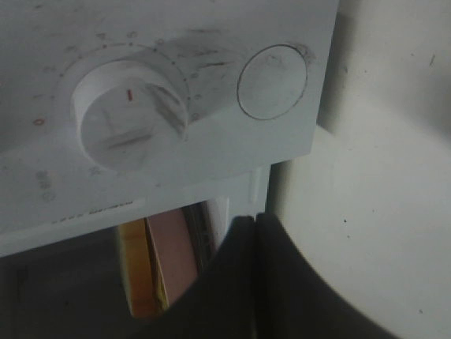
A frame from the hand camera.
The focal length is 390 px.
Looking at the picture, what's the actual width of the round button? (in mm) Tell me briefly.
My estimate is 33 millimetres.
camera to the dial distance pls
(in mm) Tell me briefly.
Approximately 129 millimetres.
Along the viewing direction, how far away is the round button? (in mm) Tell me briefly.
170 millimetres or so.
